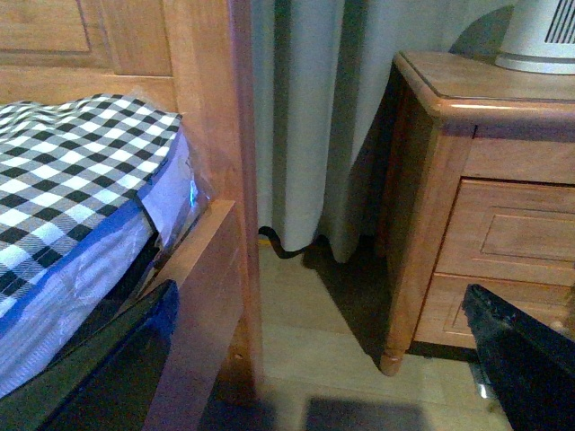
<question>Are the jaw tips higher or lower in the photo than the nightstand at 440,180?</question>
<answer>Lower</answer>
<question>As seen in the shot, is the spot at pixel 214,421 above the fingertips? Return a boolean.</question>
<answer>False</answer>
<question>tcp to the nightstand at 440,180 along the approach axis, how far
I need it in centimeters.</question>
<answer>30.7</answer>
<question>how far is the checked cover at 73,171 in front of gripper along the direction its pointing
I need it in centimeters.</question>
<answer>13.6</answer>
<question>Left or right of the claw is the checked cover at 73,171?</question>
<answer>left</answer>
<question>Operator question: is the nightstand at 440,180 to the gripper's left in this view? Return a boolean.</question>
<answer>False</answer>
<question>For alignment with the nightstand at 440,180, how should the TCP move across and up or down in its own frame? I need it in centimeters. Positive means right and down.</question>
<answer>(17.1, 9.8)</answer>
